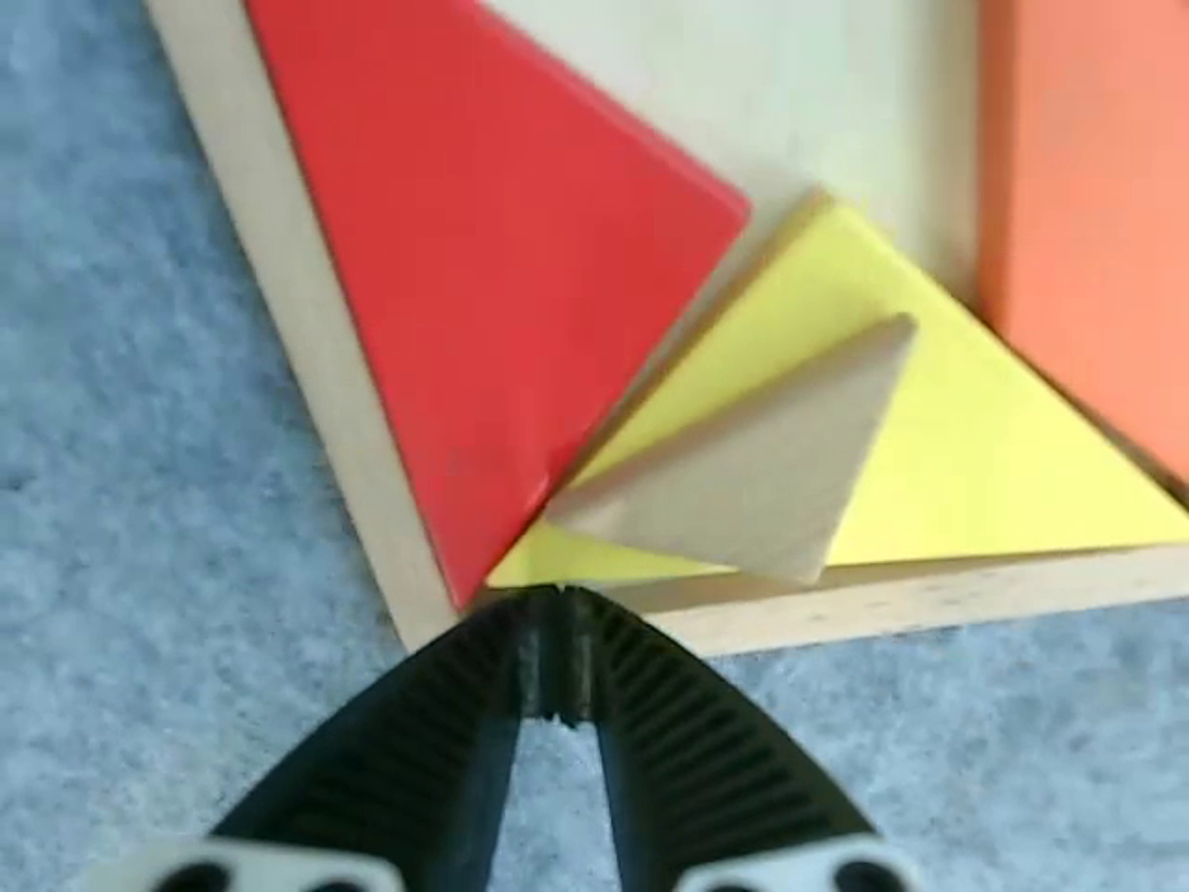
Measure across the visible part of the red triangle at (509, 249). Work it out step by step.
Actual size ≈ 4.5 cm
Opposite edges: (352, 303), (714, 179)
Size in pixels = √((714 - 352)² + (303 - 179)²) = 383 px
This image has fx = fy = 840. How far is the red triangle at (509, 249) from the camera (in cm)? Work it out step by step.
Depth = focal length × actual size / size in pixels = 840 × 4.5 / 383 = 9.9 cm
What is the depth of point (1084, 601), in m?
0.115
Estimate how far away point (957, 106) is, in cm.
9.5
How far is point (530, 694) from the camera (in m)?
0.112
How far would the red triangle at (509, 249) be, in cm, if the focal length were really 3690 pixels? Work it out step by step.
Depth = focal length × actual size / size in pixels = 3690 × 4.5 / 383 = 43.4 cm
